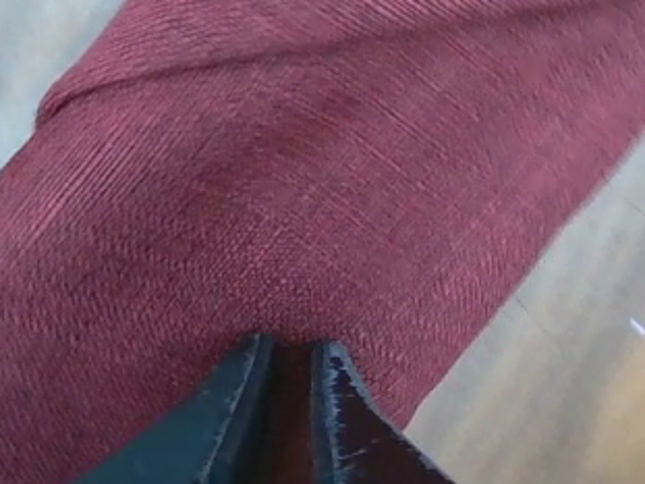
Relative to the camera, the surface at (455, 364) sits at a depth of 16.4 cm.
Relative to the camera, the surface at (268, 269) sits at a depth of 13.5 cm.
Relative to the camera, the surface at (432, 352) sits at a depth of 14.6 cm.
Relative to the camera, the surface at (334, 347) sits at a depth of 13.4 cm.
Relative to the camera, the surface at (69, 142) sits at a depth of 13.1 cm.
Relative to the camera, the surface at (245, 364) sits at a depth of 12.7 cm.
